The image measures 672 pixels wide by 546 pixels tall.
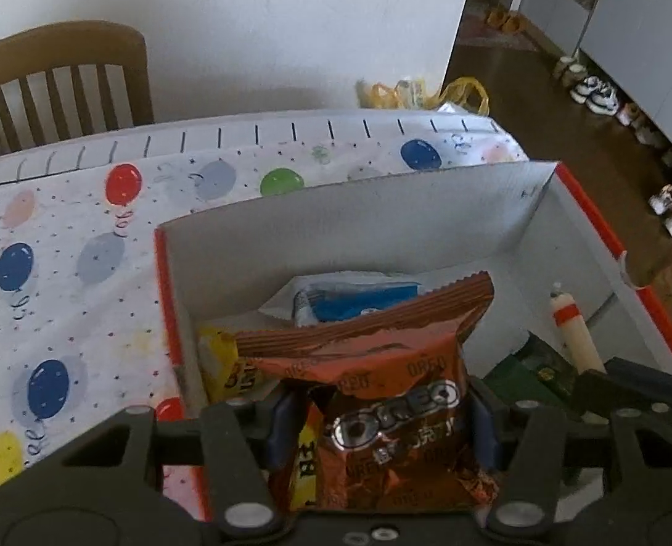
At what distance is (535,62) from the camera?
2.106 m

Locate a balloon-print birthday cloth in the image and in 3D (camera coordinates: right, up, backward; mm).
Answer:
[25,261], at (-270, 10, -332)

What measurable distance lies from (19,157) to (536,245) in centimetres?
51.7

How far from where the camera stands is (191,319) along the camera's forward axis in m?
0.306

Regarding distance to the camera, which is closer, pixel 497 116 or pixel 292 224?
pixel 292 224

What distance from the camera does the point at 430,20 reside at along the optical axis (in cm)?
101.4

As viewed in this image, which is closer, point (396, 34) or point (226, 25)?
point (226, 25)

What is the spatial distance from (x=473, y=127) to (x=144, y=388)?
410mm

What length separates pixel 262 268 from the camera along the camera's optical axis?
11.34 inches

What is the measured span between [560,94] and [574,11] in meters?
0.523

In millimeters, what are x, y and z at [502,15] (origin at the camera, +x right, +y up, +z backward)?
(938, 1521, -2265)

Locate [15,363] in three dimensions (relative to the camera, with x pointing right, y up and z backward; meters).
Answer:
(-0.246, -0.066, -0.281)

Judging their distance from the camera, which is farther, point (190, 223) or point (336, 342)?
point (190, 223)

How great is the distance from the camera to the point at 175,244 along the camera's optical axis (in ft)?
0.808

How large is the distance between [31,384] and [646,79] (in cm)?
223.5

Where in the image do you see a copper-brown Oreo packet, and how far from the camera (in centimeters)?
(389, 398), 11.5 centimeters

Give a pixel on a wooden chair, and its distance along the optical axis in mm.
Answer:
(45, 85), 613 mm

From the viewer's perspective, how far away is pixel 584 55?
1936mm

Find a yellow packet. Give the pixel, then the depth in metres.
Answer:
(219, 360), 0.265 metres

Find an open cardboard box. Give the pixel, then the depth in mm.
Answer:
(372, 212), 282 mm

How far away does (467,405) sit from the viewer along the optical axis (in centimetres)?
11.6

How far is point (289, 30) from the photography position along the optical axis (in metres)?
0.972
